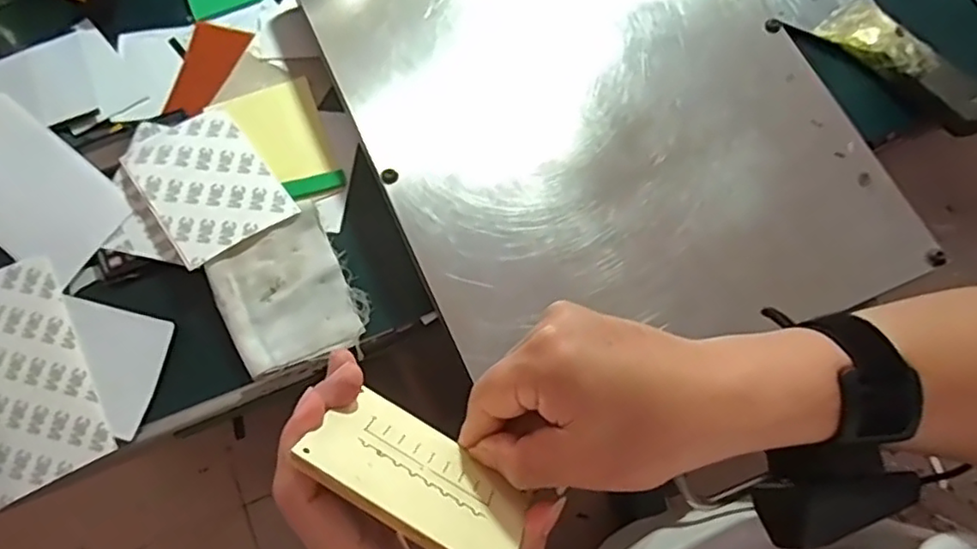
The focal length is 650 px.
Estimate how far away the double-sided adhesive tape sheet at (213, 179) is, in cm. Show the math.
Endpoints: (129, 203), (297, 203)
Real span ~ 11.4 cm
Span in the image = 297 - 129 = 168 px
Distance from the camera = focal length * real span / span in the image = 650 * 11.4 / 168 = 44.1 cm
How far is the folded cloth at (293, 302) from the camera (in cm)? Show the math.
Endpoints: (259, 233), (317, 359)
Real span ~ 9.0 cm
Span in the image = sqrt((317 - 259)**2 + (359 - 233)**2) = 139 px
Distance from the camera = focal length * real span / span in the image = 650 * 9.0 / 139 = 42.1 cm
